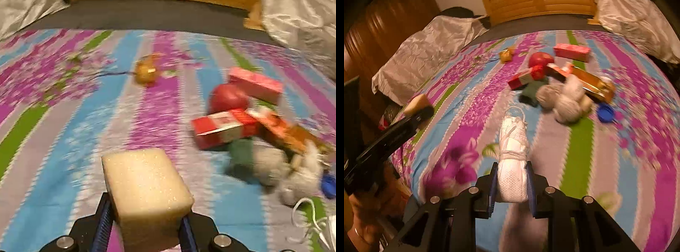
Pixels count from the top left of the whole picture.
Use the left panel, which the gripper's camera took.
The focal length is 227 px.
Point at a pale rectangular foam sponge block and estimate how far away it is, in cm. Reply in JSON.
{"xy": [147, 185], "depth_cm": 9.3}
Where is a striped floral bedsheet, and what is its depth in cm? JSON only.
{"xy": [2, 137], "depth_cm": 33.2}
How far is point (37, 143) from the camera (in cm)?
32.5
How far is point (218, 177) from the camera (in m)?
0.287
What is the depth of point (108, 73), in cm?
51.3
